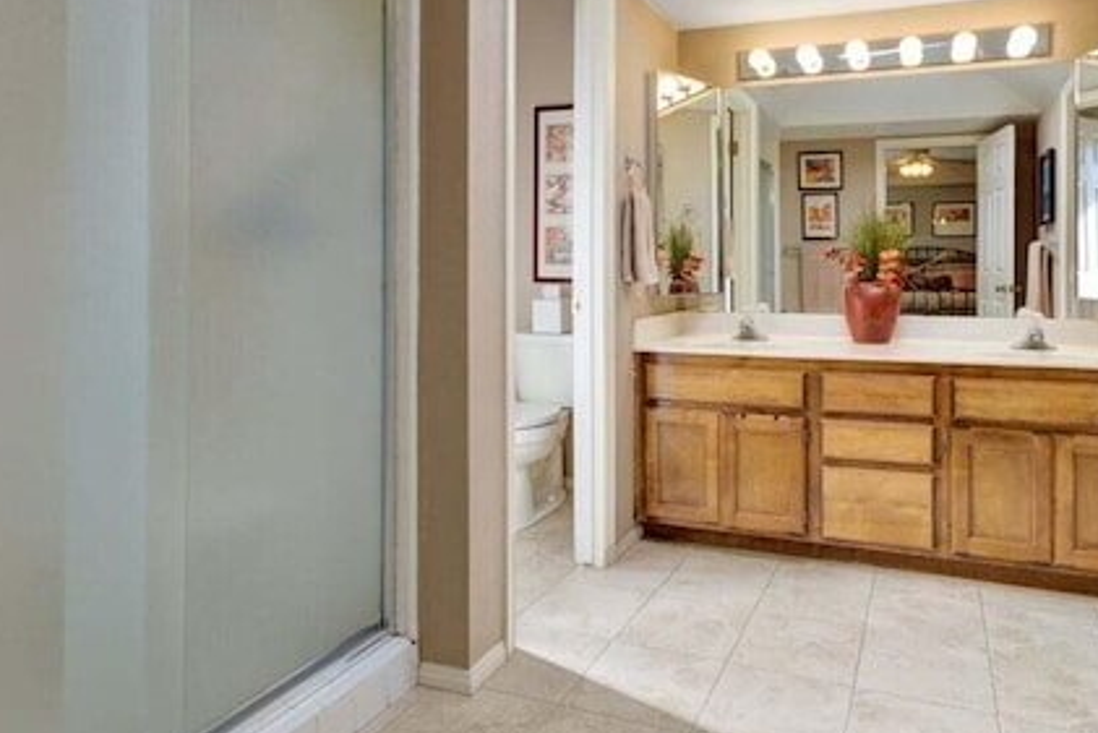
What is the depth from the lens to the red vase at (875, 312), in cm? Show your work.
Edges: (872, 280), (872, 345)
Actual span parallel to the image plane ≈ 26.6 cm
Apparent span = 345 - 280 = 65 px
Focal length ≈ 750 px
Depth = focal length · actual span / apparent span = 750 · 26.6 / 65 = 306.9 cm
